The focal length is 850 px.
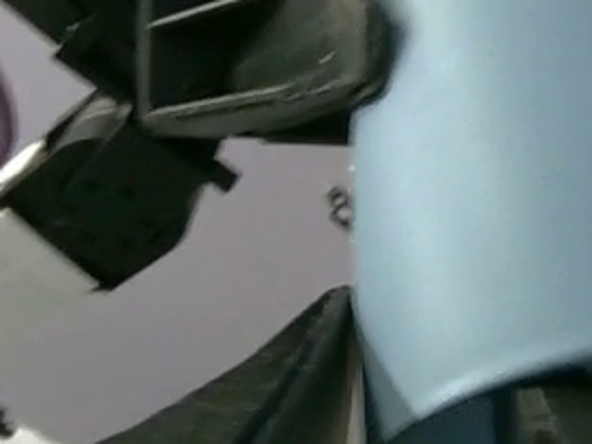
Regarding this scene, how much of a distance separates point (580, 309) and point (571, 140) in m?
0.026

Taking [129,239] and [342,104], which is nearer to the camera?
[342,104]

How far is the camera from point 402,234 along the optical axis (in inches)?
4.83

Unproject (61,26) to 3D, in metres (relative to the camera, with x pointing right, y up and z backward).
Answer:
(-0.078, 0.066, -0.302)

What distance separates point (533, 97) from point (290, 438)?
5.9cm

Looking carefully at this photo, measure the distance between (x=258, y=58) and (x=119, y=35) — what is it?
12.8 cm

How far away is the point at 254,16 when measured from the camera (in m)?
0.183

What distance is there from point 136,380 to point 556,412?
720 mm

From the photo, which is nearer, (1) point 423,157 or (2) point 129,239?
(1) point 423,157

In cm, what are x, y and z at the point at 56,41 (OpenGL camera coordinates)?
(-8.1, 6.2, -30.7)

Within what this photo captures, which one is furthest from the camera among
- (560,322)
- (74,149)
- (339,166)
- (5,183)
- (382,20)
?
(339,166)

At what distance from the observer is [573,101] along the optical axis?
11.5cm

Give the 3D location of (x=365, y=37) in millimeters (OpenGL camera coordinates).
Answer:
(12, 31, -140)

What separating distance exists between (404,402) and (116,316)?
672 mm

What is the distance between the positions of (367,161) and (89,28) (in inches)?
7.20

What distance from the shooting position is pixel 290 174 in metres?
0.742

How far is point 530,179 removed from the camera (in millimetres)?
110

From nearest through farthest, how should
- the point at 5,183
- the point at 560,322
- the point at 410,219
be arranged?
the point at 560,322
the point at 410,219
the point at 5,183

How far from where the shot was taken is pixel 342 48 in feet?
0.482

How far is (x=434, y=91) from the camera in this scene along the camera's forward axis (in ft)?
0.423

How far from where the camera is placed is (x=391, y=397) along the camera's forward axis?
4.45 inches

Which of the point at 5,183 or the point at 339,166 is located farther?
the point at 339,166

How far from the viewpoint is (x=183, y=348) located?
774 mm
